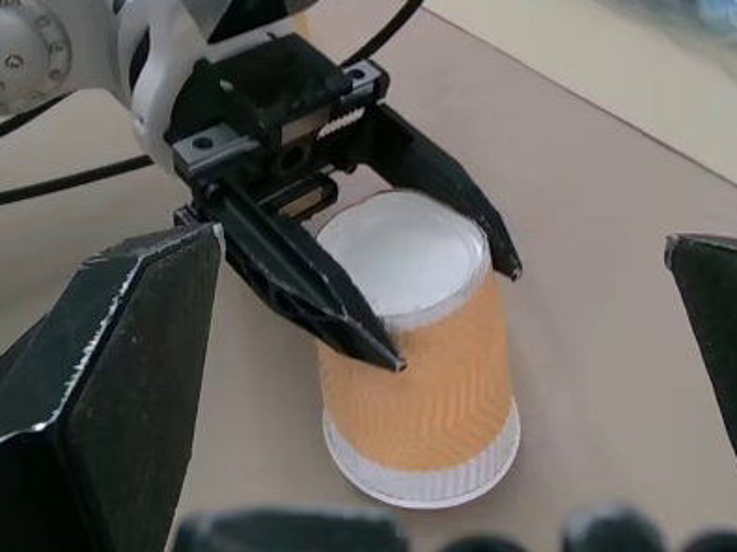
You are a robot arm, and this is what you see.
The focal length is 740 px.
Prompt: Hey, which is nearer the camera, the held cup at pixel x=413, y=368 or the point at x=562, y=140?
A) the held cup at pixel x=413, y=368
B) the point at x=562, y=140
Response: A

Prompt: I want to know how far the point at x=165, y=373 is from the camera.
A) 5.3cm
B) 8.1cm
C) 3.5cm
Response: B

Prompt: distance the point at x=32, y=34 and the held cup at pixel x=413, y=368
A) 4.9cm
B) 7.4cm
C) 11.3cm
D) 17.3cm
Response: D

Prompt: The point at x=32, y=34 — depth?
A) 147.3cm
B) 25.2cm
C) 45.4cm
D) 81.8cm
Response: B

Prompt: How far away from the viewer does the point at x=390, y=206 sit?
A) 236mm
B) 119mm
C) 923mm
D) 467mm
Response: A

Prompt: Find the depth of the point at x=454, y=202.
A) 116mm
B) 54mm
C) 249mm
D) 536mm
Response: C

